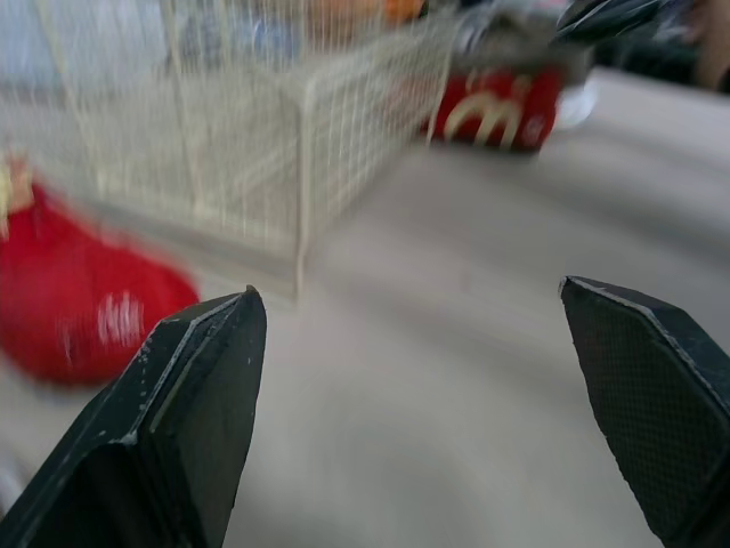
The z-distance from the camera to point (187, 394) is 6.1 centimetres.
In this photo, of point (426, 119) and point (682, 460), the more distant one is point (426, 119).
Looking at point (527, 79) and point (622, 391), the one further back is point (527, 79).
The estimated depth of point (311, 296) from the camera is 23.8 centimetres.
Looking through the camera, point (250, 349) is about 8.8 centimetres away.
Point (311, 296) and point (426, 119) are 23.8 centimetres apart.
